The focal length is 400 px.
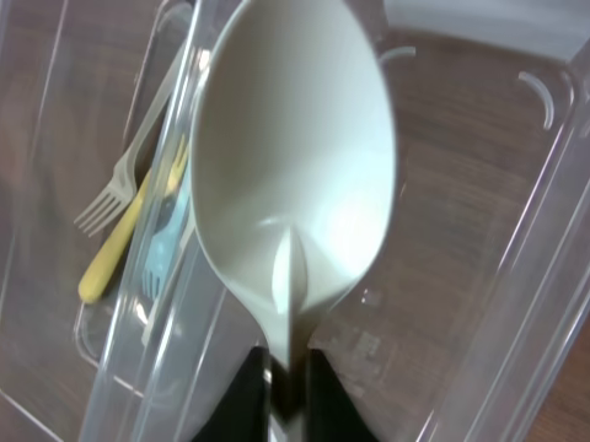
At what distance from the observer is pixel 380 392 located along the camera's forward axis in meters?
0.238

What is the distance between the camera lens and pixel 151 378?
296mm

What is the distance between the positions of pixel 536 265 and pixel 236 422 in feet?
0.659

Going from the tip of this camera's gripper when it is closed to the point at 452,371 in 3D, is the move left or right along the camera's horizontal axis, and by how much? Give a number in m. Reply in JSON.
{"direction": "right", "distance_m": 0.090}

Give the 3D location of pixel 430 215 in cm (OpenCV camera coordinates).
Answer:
(7.6, -0.3, 22.5)

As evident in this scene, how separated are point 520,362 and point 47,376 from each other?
0.360m

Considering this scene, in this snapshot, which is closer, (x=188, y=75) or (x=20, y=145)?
(x=188, y=75)

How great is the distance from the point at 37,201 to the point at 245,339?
0.720 ft

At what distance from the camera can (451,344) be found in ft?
0.734

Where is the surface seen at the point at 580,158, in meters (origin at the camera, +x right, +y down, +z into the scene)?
(0.143, -0.031, 0.201)

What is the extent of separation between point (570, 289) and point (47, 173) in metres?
0.377

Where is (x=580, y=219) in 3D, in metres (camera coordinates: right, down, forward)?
(0.143, -0.001, 0.201)

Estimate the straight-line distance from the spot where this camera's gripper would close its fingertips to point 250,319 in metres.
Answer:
0.178

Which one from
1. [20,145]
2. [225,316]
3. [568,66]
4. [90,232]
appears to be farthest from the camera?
[20,145]

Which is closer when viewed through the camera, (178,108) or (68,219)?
(178,108)

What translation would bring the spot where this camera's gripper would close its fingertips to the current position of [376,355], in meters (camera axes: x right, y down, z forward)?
(0.051, 0.046, 0.143)

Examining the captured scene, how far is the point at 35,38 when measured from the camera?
32.9 cm

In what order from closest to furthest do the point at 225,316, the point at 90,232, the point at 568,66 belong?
the point at 568,66 < the point at 225,316 < the point at 90,232

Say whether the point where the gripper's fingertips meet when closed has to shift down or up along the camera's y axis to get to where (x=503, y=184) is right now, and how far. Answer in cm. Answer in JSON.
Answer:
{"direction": "up", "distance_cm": 5.4}

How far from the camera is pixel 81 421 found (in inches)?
12.75

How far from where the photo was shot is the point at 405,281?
231 millimetres

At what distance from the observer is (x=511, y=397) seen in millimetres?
214

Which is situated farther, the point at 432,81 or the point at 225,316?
the point at 225,316

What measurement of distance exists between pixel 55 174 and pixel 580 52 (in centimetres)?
36.6

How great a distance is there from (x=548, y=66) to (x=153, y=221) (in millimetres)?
261

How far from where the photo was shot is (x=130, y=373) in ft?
0.996

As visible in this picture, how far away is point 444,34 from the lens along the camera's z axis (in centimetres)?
21.9
